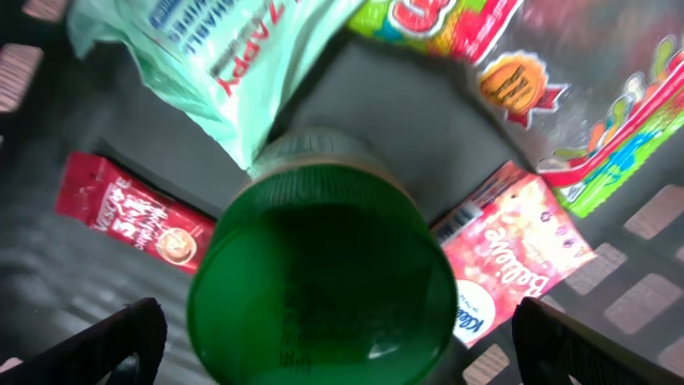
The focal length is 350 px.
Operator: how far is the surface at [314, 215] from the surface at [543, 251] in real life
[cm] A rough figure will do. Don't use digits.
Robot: Twelve centimetres.
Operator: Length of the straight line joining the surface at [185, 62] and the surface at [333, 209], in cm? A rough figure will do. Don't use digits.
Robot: Eight centimetres.
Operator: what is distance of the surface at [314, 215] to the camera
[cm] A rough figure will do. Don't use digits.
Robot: Seven centimetres.
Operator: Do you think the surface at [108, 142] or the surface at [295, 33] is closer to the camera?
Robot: The surface at [295, 33].
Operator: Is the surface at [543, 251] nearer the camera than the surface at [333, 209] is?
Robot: No.
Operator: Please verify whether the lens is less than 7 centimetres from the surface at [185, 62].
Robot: No.
